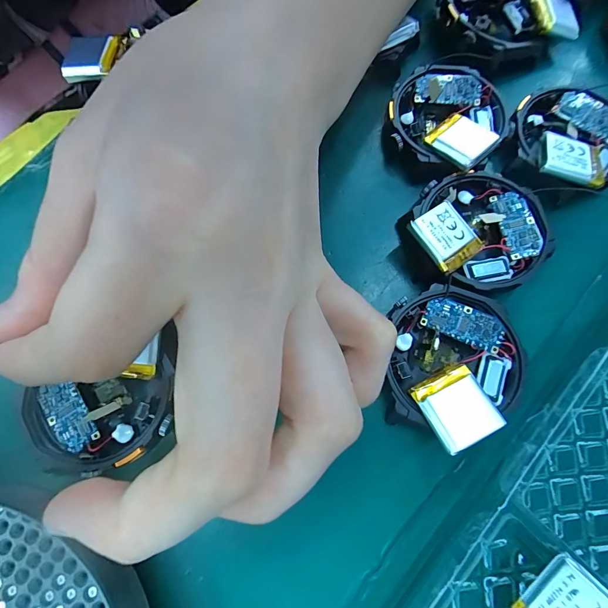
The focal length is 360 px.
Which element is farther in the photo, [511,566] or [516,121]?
[516,121]

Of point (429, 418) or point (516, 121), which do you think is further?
point (516, 121)

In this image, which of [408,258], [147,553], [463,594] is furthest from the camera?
[408,258]

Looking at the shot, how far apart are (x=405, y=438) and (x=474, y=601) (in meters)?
0.049

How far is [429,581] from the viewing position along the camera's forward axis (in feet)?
0.356

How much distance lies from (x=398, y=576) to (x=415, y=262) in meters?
0.107

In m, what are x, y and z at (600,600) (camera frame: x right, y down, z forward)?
(0.071, 0.071, 0.085)

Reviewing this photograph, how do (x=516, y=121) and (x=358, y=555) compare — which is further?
(x=516, y=121)

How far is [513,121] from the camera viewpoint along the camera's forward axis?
15.1cm

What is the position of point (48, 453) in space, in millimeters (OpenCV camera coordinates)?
(-82, 48, 114)

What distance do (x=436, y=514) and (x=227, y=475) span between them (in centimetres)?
8.6

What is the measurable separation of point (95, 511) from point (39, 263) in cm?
5.9

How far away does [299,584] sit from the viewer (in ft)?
0.378

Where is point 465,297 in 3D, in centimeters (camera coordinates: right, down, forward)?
(5.8, -0.2, 12.7)

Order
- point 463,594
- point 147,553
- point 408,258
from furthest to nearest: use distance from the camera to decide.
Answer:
point 408,258 > point 463,594 > point 147,553

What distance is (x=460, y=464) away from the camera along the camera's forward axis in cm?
12.0

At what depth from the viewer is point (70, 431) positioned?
117mm

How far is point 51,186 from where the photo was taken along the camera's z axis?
89 mm

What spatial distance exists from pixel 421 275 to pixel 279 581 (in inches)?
4.56

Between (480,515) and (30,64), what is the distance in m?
0.376

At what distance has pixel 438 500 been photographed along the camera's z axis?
0.388ft

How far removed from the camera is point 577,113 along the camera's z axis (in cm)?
15.7

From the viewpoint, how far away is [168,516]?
0.066 m
